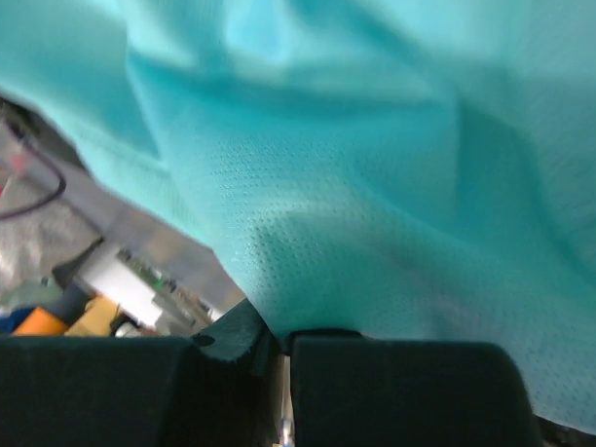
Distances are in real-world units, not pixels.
From the point at x=55, y=228, how far is the point at x=578, y=194?
0.749 metres

What distance is the point at x=503, y=162 from the camera at?
0.118 metres

Which is nearer to us in this shot, the point at x=577, y=128 or the point at x=55, y=228?
the point at x=577, y=128

The point at x=422, y=106 to the point at x=262, y=271, how far?
0.070 metres

